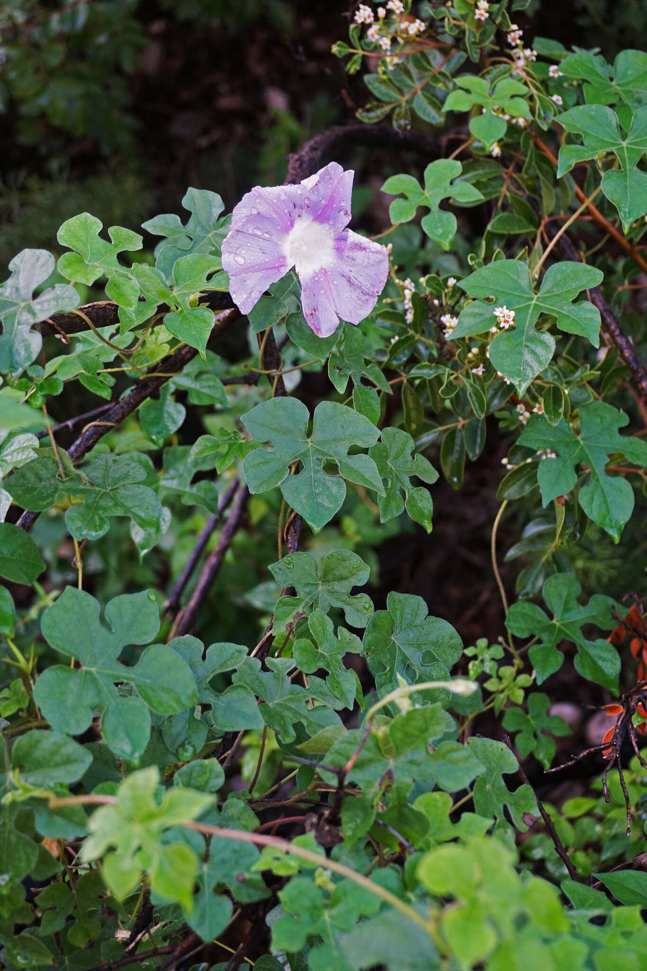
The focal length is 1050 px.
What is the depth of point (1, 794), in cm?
43.7
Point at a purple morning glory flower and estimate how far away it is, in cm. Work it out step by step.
Position in the image: (305, 250)
Opposite edges: (236, 207), (378, 294)
Size in the image = √((378 - 236)² + (294 - 207)²) = 167 px
Real size ≈ 8.6 cm
Depth = focal length · real size / size in the image = 1050 · 8.6 / 167 = 54.1 cm
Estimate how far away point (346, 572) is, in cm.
54.4
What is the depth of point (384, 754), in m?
0.451
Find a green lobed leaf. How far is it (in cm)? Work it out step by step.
Position in the image: (106, 670)
Opposite edges: (65, 589), (149, 736)
Size in the image = √((149 - 65)² + (736 - 589)²) = 169 px
Real size ≈ 7.5 cm
Depth = focal length · real size / size in the image = 1050 · 7.5 / 169 = 46.6 cm
